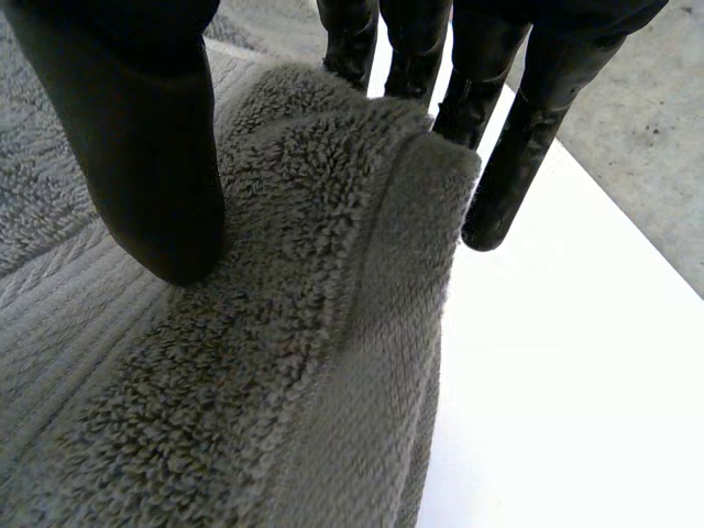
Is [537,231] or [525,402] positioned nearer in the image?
[525,402]

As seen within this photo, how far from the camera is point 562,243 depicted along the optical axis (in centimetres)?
40.5

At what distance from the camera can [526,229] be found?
1.292ft

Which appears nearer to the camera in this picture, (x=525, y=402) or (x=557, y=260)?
(x=525, y=402)

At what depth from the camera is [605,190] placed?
51.5cm

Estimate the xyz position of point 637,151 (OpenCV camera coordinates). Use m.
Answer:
(0.328, -0.124, 0.487)

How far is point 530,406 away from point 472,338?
0.190 ft

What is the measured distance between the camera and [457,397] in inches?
10.78

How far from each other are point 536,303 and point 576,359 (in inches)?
2.00

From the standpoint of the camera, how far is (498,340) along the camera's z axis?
0.309m

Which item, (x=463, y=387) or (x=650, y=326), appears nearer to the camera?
(x=463, y=387)

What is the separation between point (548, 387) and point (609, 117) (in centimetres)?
36.1

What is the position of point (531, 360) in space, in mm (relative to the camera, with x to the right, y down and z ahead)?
(132, 72, 310)

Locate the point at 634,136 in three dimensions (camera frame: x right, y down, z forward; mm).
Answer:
(324, -140, 486)

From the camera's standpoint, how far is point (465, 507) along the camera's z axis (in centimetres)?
24.2

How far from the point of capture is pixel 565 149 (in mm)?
527

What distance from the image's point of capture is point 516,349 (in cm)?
31.0

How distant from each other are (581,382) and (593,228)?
196 millimetres

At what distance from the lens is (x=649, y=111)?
1.549ft

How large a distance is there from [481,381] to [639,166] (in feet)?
1.206

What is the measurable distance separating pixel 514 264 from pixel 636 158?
26.0cm
